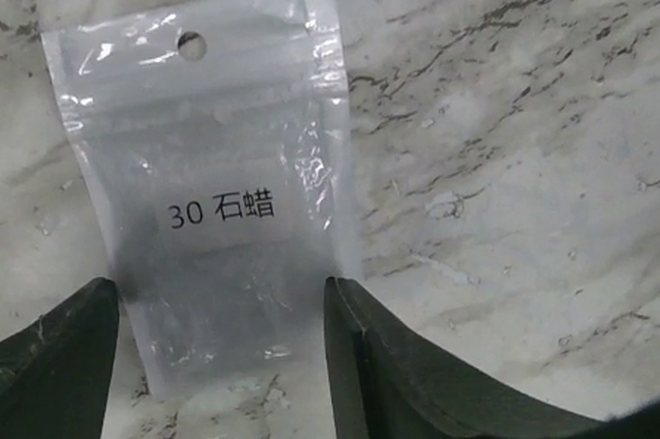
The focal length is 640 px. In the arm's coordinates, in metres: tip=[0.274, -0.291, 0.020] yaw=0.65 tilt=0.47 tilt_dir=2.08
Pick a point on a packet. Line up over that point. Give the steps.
Packet: pixel (199, 84)
Going straight down, the gripper lands at: (223, 282)
Gap right in the image ≈ -0.004 m
Gap up in the image ≈ 0.047 m
Image right, in the arm's axes = (cos(yaw), sin(yaw)) = (cos(0.65), sin(0.65)) = (0.796, 0.605)
Image up, in the arm's axes = (-sin(yaw), cos(yaw)) = (-0.605, 0.796)
Move = gap right × image right + gap up × image up = -0.004 × (0.796, 0.605) + 0.047 × (-0.605, 0.796) = (-0.032, 0.035) m
Target = tip + move = (0.274, -0.291) + (-0.032, 0.035) = (0.242, -0.256) m
Length of the move = √((-0.032)² + 0.035²) = 0.047 m
Lined up to begin with (within 0.02 m)? 0.047 ≥ 0.02, so no
